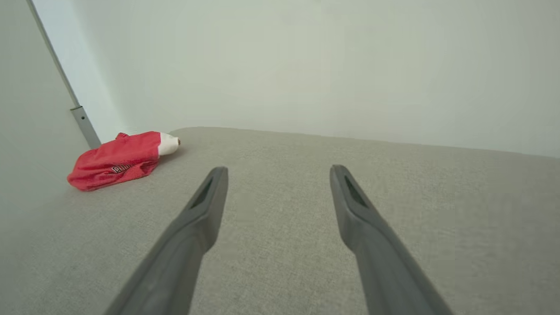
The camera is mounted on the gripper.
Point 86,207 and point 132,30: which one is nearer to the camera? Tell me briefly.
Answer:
Point 86,207.
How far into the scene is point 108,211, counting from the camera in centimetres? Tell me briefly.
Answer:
Around 36.1 centimeters.
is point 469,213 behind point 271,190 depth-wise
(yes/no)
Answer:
no
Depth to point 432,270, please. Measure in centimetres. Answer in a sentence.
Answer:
The camera is 20.6 centimeters from point 432,270.
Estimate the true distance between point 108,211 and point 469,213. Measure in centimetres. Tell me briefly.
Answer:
Best guess: 44.1 centimeters.
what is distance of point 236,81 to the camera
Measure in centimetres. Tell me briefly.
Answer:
72.9 centimeters.
